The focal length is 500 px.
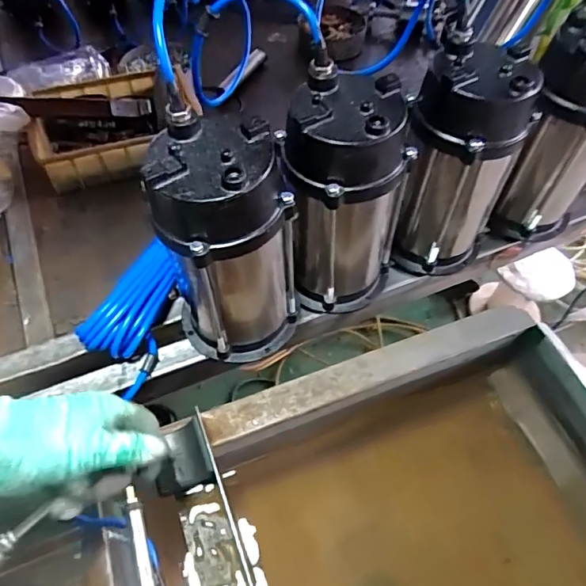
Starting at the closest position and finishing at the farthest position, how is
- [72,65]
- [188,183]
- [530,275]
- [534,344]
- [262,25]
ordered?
[188,183], [534,344], [72,65], [262,25], [530,275]

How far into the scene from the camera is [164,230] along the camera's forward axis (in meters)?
0.42

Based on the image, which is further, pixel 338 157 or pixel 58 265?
pixel 58 265

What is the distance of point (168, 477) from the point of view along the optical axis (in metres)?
0.50

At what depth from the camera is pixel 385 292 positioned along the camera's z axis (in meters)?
0.65

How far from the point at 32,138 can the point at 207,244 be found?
1.440ft

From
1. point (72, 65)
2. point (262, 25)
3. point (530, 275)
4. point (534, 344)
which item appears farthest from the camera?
point (530, 275)

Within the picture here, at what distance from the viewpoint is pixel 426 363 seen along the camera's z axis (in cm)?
58.9

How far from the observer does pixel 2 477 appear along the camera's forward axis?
13.89 inches

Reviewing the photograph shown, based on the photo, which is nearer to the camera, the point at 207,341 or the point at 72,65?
the point at 207,341

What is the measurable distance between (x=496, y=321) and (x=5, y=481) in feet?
1.74

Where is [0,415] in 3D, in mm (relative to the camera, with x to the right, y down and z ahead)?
(-208, 87, 355)

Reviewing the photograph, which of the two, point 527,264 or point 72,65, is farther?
point 527,264

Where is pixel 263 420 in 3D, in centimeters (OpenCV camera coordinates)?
(-3.3, 14.0, 54.9)

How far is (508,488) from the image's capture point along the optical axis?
26.97 inches

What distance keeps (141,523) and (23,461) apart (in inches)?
4.08

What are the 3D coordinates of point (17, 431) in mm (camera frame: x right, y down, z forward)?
(-195, 99, 354)

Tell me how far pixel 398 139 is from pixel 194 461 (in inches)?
14.63

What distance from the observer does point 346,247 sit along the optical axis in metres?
0.61

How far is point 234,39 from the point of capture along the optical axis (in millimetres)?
1031

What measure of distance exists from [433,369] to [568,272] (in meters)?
0.93

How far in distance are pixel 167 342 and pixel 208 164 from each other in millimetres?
272

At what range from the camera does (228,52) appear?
1061 mm
